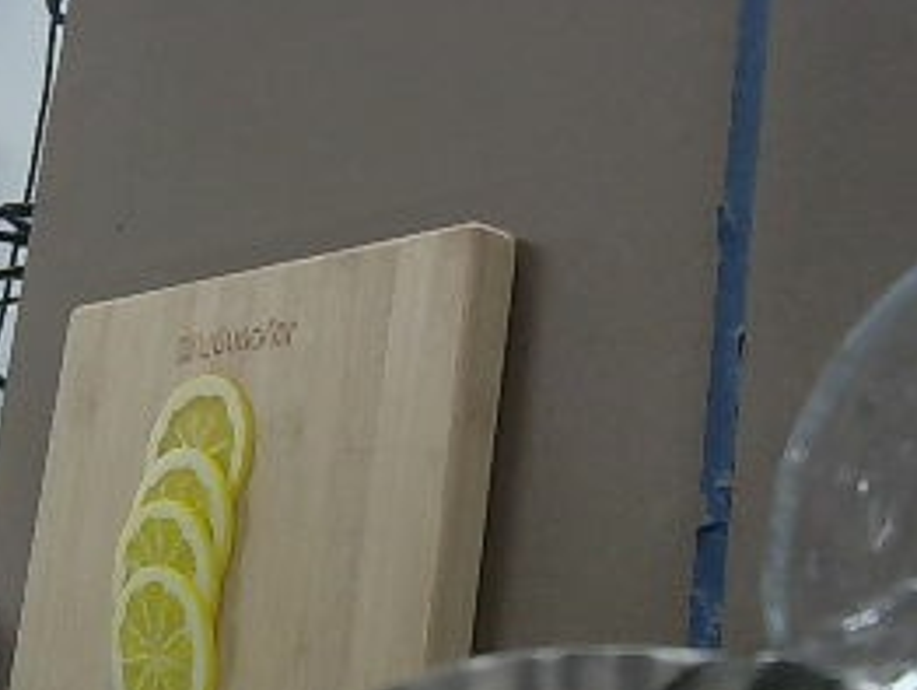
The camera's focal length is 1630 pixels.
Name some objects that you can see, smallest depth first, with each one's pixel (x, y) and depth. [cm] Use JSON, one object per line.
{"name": "lemon slice", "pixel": [166, 530], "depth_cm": 54.8}
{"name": "lemon slice", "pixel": [183, 474], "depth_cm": 55.1}
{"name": "lemon slice", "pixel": [211, 415], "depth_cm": 55.8}

